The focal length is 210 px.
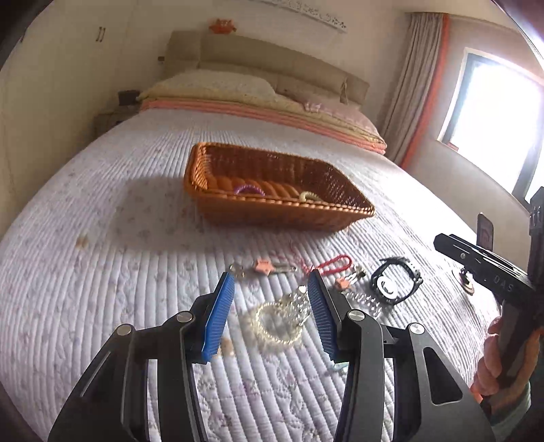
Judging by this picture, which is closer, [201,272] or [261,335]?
[261,335]

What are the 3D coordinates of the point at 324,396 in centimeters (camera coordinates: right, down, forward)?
(4.6, 14.8, 13.2)

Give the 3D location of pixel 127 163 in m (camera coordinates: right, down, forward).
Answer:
(-0.300, -0.129, 0.347)

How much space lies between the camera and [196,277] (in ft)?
0.664

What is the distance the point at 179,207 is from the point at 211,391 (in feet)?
0.796

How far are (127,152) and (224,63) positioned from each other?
1.401m

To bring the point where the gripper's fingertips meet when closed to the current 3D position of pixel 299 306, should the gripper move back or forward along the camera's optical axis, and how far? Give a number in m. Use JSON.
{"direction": "forward", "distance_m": 0.080}

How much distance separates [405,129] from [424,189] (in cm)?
113.5

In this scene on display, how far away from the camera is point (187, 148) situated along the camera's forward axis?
0.475 meters

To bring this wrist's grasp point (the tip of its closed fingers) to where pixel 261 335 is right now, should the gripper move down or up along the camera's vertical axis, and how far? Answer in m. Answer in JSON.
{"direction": "down", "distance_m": 0.065}

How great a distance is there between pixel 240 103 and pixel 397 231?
1.039m

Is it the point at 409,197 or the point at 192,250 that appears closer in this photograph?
the point at 192,250

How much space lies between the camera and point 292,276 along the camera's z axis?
24.0 centimetres

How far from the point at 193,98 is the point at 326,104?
0.845 m

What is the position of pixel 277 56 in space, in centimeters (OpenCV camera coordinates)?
(4.7, -138.6, 131.8)

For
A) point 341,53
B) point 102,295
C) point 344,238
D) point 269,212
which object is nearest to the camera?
point 102,295

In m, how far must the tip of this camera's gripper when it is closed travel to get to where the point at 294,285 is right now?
0.109

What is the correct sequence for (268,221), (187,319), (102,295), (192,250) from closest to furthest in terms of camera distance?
(187,319) → (102,295) → (192,250) → (268,221)

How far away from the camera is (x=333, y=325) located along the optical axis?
0.072 meters

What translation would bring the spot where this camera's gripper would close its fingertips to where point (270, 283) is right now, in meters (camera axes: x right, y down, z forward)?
(-0.002, 0.030, 0.094)

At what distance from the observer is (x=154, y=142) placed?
461 mm

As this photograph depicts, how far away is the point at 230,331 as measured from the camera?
16.7 cm

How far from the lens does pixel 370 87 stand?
1.732m

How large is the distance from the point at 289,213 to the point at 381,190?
49.9cm

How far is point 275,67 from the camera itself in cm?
136.9

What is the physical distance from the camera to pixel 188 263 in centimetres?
21.3

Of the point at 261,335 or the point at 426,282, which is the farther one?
the point at 426,282
